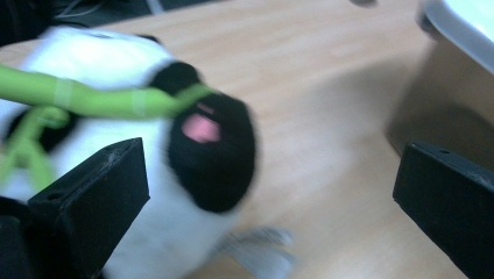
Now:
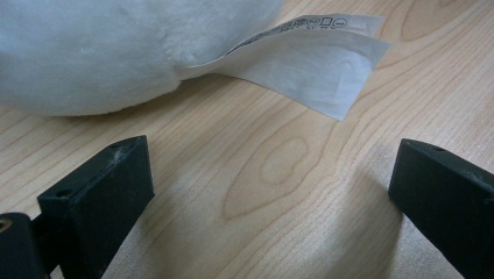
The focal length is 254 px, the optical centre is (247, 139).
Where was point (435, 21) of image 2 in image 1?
out of view
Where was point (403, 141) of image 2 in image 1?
on the gripper
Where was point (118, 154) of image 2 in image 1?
on the gripper
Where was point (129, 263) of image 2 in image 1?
out of view
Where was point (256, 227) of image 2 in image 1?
out of view
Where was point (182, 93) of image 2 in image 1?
out of view
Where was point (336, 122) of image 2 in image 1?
out of view
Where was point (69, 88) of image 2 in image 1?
out of view
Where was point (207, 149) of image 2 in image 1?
out of view
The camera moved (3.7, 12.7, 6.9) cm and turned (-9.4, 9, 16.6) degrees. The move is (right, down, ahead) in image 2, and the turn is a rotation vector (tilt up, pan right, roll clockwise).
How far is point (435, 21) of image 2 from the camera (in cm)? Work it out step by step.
Match in image 1: out of view, so can't triangulate
Estimated depth: about 13.7 cm
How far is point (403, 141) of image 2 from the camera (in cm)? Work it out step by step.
Match in image 1: it moves with the camera, so can't triangulate
Estimated depth: about 8.2 cm
